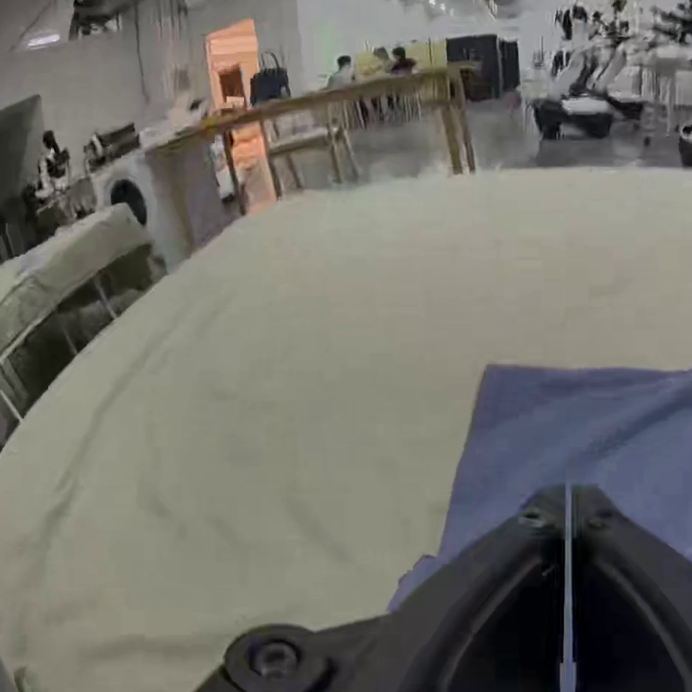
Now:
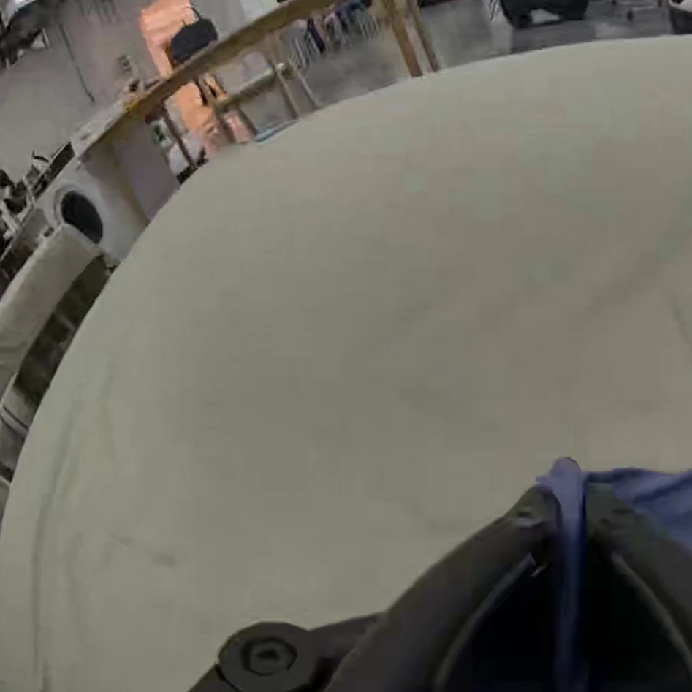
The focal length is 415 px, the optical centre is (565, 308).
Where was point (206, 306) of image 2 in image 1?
[310, 286]
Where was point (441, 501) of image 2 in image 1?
[483, 378]
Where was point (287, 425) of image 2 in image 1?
[387, 346]
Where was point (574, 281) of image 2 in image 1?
[566, 300]
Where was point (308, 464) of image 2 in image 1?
[402, 362]
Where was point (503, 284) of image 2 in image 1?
[527, 297]
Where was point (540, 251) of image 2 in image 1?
[549, 285]
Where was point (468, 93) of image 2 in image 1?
[509, 191]
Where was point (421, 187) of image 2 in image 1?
[477, 245]
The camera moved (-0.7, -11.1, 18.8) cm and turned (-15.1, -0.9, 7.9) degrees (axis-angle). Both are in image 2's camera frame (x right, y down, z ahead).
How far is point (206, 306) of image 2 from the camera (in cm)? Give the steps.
Match in image 1: (310, 286)
Lens distortion: too large to triangulate
Depth by eye ~ 30.4 cm
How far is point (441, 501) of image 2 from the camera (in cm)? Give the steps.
Match in image 1: (483, 378)
Lens distortion: too large to triangulate
Depth by eye ~ 16.9 cm
